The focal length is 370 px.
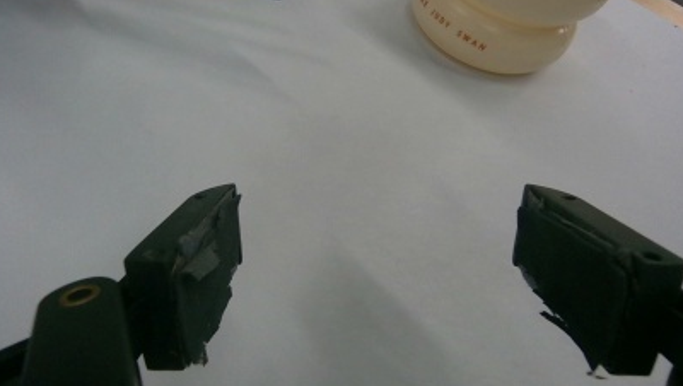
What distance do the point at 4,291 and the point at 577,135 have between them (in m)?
0.267

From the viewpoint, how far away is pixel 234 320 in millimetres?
127

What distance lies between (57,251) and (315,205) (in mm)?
94

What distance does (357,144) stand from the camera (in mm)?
176

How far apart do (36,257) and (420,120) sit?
171mm

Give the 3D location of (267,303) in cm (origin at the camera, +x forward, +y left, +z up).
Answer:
(13.2, 2.6, -3.9)

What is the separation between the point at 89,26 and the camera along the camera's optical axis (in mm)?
187

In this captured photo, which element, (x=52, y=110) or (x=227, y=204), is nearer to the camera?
(x=227, y=204)

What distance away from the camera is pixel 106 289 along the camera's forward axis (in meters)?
0.065

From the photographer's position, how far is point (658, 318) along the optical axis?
0.065m

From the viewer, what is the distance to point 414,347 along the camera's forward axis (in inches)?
5.22

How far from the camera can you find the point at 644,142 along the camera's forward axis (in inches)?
8.48

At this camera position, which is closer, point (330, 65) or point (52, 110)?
point (52, 110)

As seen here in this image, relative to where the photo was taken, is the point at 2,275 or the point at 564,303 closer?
the point at 564,303

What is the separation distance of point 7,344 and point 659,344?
0.167 metres

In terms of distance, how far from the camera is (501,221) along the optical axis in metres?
0.168

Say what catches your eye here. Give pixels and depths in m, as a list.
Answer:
- cup (502,24): 0.192 m

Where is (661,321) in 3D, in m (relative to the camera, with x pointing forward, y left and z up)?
(0.065, -0.056, -0.023)
